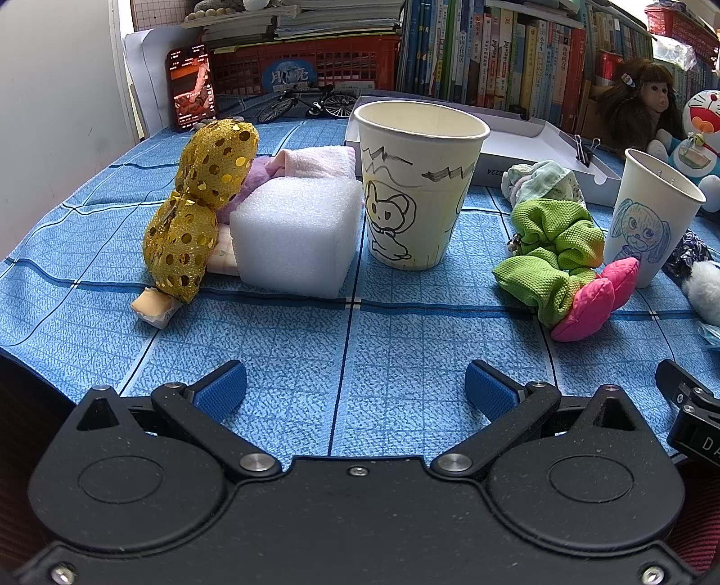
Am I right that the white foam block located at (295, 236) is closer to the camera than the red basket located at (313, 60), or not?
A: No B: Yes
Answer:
B
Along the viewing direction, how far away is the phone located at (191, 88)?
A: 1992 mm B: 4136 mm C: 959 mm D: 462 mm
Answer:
D
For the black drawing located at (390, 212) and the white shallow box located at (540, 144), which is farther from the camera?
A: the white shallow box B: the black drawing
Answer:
A
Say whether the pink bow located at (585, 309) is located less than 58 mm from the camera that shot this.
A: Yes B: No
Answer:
B
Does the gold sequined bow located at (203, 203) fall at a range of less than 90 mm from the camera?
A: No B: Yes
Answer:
A
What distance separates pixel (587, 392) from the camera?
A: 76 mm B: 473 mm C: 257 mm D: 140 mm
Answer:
D
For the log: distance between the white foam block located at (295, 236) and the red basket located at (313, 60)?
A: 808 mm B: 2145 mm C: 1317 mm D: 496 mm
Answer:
D
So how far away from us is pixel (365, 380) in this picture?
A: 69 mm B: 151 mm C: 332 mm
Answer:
B
